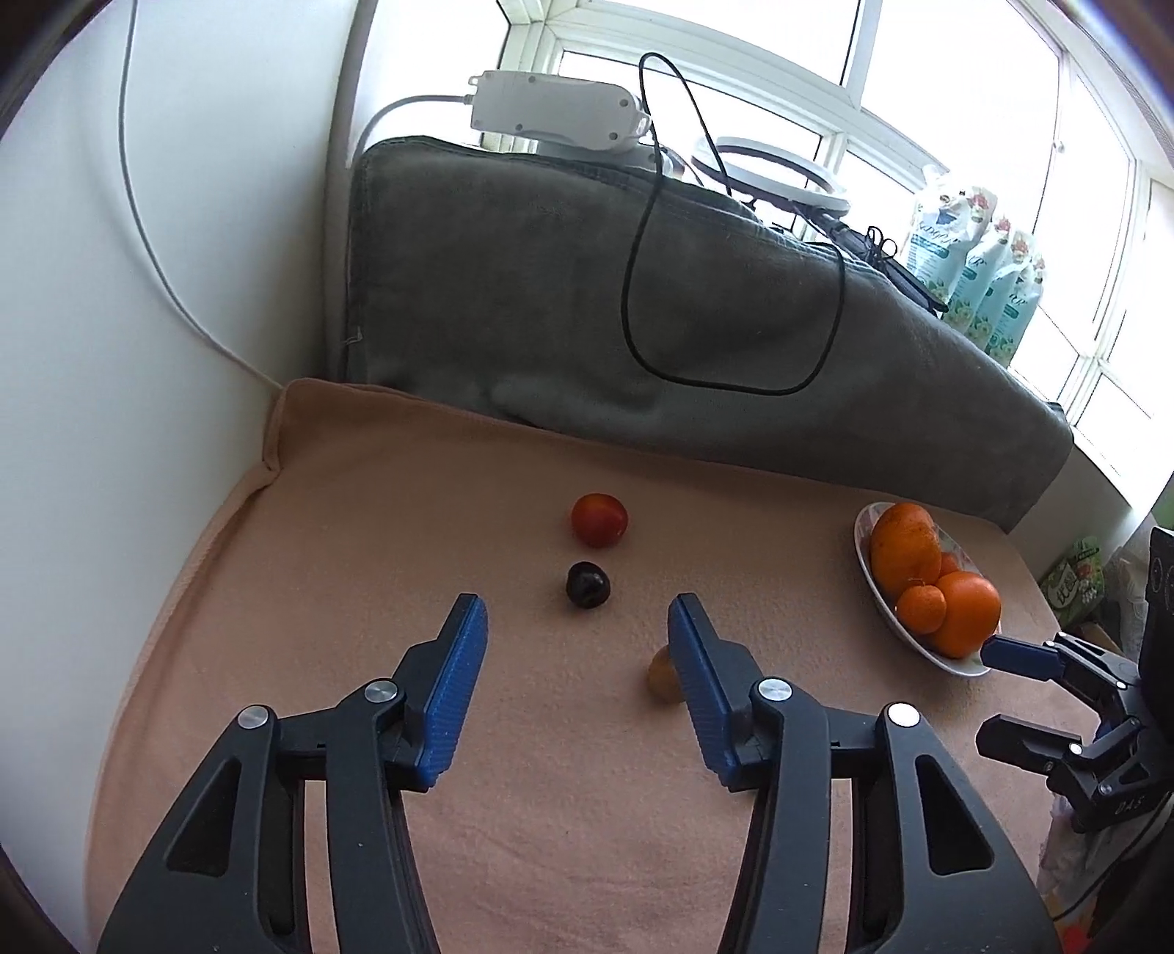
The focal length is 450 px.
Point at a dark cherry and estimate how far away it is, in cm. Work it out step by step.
Position in the image: (588, 585)
Endpoints: (588, 561), (588, 610)
Apparent span = 610 - 561 = 49 px
True span: about 2.6 cm
Distance = focal length * true span / apparent span = 450 * 2.6 / 49 = 23.9 cm
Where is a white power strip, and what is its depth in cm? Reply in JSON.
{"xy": [557, 110], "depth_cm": 21.5}
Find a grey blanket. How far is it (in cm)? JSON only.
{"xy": [513, 293], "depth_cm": 27.1}
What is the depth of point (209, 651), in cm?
15.1
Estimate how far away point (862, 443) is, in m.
0.313
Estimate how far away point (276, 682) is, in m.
0.156
